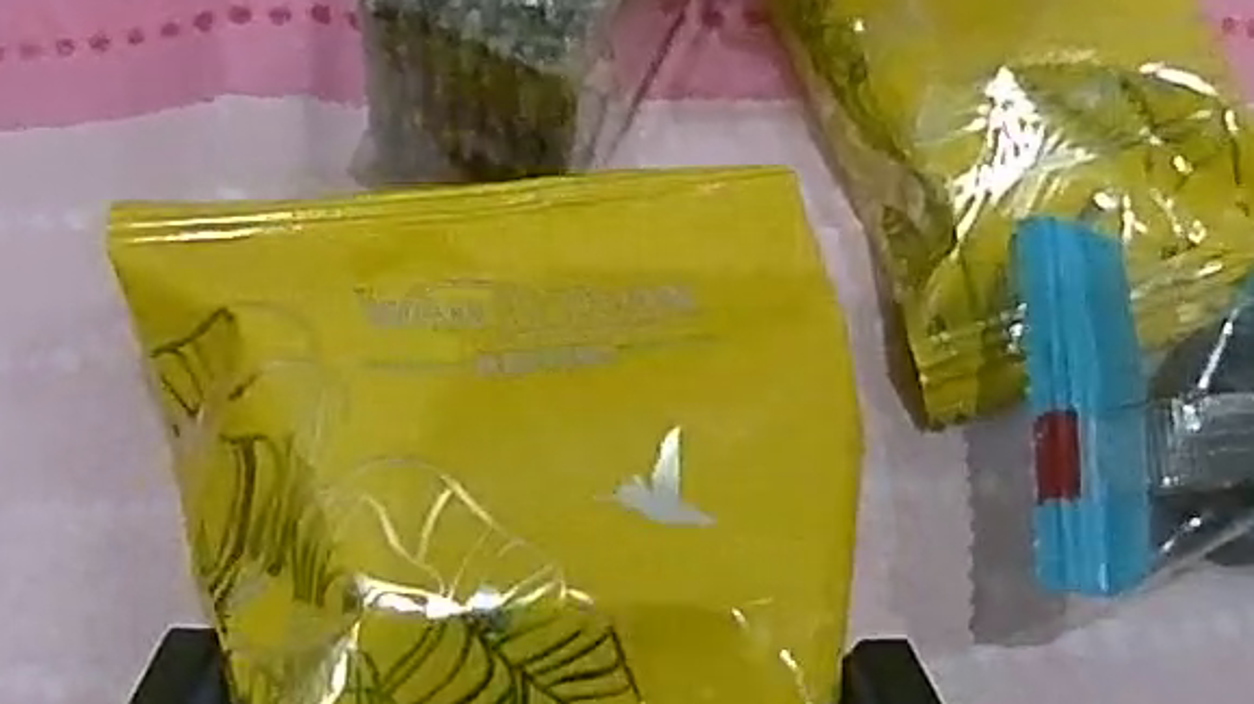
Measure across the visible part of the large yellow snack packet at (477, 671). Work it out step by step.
True span ≈ 5.1 cm
Edges: (234, 696), (842, 634)
Span in pixels = √((842 − 234)² + (696 − 634)²) = 611 px
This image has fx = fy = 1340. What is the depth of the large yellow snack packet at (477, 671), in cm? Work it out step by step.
Distance = focal length × true span / span in pixels = 1340 × 5.1 / 611 = 11.2 cm
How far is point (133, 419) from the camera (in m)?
0.151
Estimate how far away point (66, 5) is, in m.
0.180
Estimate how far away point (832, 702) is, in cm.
10.7
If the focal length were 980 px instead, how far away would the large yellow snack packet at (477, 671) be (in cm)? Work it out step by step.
Distance = focal length × true span / span in pixels = 980 × 5.1 / 611 = 8.2 cm
